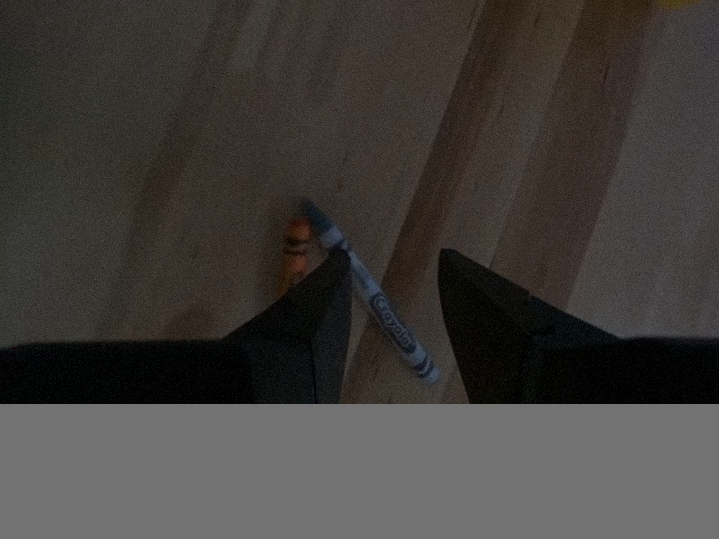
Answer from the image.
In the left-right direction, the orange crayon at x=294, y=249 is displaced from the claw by 3.7 cm to the left.
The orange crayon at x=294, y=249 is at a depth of 13.7 cm.
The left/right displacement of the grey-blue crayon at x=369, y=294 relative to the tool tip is 0.9 cm to the left.
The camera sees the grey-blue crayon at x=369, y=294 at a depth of 14.3 cm.
